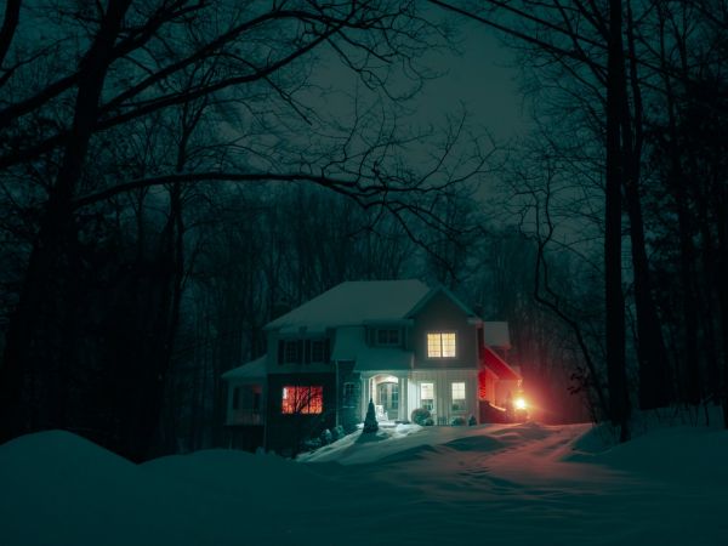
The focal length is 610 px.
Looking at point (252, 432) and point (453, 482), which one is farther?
point (252, 432)

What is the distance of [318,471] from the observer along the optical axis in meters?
8.53

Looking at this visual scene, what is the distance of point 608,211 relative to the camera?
13.0 m

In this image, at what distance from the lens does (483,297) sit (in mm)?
43656

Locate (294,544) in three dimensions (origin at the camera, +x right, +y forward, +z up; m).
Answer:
(-0.48, 4.19, -1.87)

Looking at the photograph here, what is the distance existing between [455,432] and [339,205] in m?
23.8

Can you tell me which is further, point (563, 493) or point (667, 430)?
point (667, 430)

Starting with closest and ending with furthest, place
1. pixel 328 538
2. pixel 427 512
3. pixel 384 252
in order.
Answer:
pixel 328 538, pixel 427 512, pixel 384 252

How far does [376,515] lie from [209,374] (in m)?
46.6

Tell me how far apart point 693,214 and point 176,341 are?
76.7 feet

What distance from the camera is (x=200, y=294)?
4188 cm

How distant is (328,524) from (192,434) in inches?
1516

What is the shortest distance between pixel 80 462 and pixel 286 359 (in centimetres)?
2650

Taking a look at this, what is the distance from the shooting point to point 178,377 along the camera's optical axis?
43.7 metres

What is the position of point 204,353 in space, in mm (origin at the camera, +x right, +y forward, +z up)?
(-11388, 43312, -5759)

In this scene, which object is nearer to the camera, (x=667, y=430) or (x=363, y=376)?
(x=667, y=430)

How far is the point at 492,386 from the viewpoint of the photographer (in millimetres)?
31219

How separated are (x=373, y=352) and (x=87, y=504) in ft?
81.6

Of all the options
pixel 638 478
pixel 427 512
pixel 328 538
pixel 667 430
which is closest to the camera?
pixel 328 538

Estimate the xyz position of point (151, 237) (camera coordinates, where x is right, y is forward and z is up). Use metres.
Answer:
(-9.80, 27.94, 1.65)

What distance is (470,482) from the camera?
24.0 feet

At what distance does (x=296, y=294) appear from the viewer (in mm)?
40688

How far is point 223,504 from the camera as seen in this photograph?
5.29m
